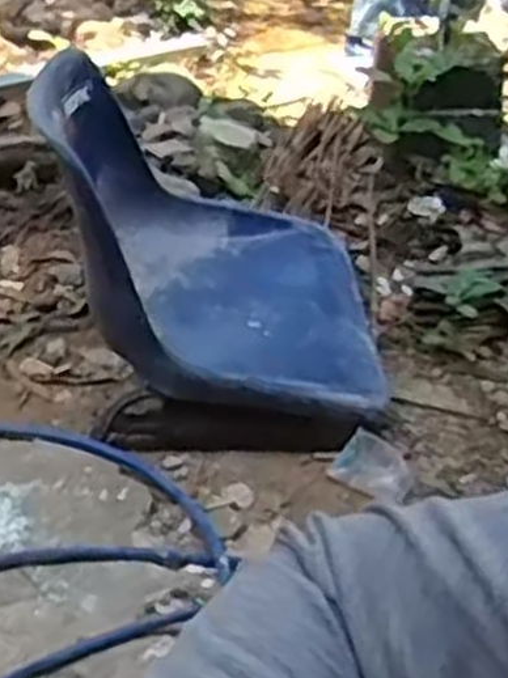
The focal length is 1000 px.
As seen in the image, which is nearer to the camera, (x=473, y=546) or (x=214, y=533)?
(x=473, y=546)

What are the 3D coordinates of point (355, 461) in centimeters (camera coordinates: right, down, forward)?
(12.6, 15.2, 128.8)

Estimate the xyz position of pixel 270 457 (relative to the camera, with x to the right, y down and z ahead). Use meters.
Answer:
(0.020, 0.151, 1.312)

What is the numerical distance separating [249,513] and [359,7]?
1680mm

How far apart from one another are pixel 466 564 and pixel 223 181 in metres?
1.527

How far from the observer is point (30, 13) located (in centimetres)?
264.5

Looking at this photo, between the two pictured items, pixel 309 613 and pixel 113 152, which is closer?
pixel 309 613

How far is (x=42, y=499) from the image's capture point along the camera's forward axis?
122.4 cm

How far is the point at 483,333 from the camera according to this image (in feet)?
5.017

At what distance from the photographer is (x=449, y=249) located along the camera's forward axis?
5.678 ft

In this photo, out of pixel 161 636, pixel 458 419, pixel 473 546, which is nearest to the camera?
pixel 473 546

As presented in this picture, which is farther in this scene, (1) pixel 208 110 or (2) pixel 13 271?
(1) pixel 208 110

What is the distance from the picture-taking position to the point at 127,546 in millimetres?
1154

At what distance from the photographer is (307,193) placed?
184.4 cm

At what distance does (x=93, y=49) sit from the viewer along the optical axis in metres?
2.407

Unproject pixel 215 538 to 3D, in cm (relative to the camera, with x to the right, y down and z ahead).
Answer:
(-4.6, 22.9, 118.1)

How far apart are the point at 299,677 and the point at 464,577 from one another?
61 mm

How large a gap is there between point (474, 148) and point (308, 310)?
0.632m

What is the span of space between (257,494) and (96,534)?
0.682 feet

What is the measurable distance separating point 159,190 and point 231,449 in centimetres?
44.8

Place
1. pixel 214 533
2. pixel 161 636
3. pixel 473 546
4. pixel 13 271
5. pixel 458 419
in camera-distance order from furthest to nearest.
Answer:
pixel 13 271 > pixel 458 419 > pixel 214 533 > pixel 161 636 > pixel 473 546

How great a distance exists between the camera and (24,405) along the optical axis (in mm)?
1391

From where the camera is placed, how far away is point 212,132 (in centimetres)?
188.8
